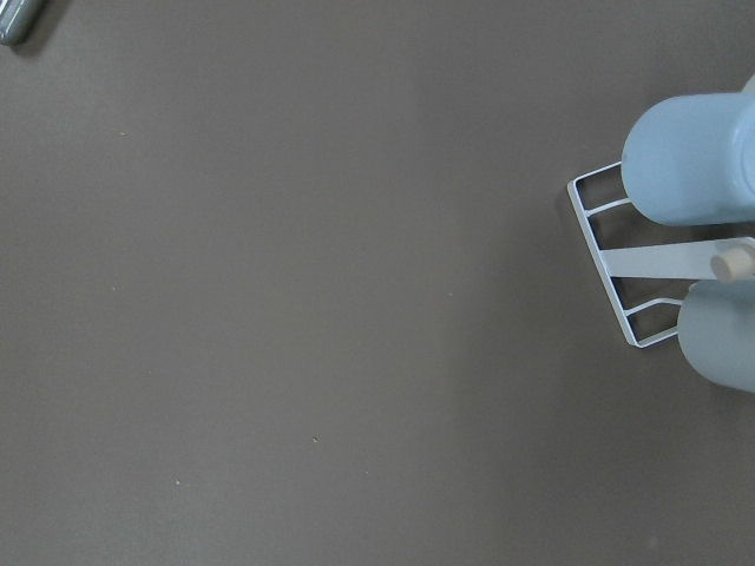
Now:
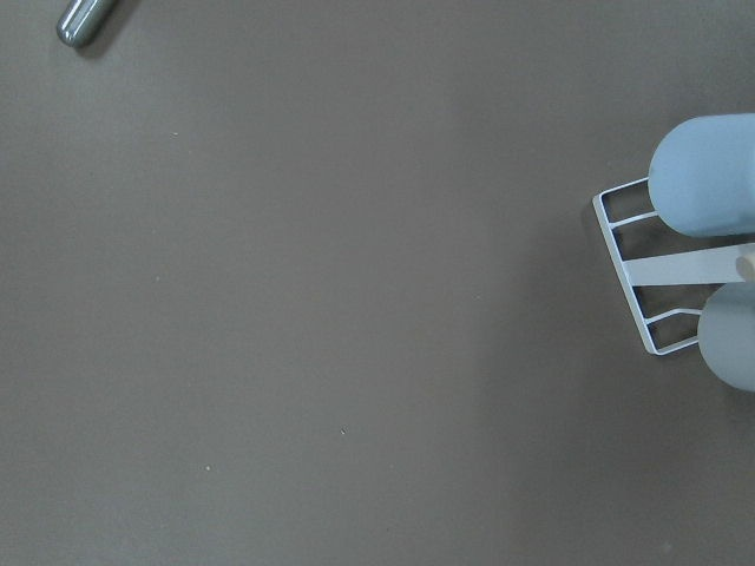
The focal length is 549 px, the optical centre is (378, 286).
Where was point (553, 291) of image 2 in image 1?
[528, 285]
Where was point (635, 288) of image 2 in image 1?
[613, 278]
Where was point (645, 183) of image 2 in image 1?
[618, 168]
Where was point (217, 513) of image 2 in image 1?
[189, 527]
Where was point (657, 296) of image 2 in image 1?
[637, 285]
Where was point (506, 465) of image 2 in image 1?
[485, 466]
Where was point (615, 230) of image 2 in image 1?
[591, 218]
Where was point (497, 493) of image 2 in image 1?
[476, 495]
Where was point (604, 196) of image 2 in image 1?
[579, 182]
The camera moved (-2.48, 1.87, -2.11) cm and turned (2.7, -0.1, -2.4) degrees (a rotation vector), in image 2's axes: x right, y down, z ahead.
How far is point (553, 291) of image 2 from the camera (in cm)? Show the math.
Match in image 1: (528, 285)
Lens distortion: small
Corrected for the turn = (528, 285) rotated by (-2.7, 0.1, 2.4) degrees = (529, 317)
Shift in y = 317 − 291 = 26 px
Pixels from centre = 317 − 286 = 31 px
Depth = (focal length × move down − pixels from centre × move ahead) / shift = (549 × 1.87 − 31 × (-2.11)) / 26 = (1026.63 − (-65.41)) / 26 = 1092.04 / 26 = 42.0 cm
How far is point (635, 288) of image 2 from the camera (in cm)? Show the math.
Match in image 1: (613, 278)
Lens distortion: small
Corrected for the turn = (613, 278) rotated by (-2.7, 0.1, 2.4) degrees = (614, 314)
Shift in y = 314 − 288 = 26 px
Pixels from centre = 314 − 286 = 28 px
Depth = (focal length × move down − pixels from centre × move ahead) / shift = (549 × 1.87 − 28 × (-2.11)) / 26 = (1026.63 − (-59.08)) / 26 = 1085.71 / 26 = 41.8 cm
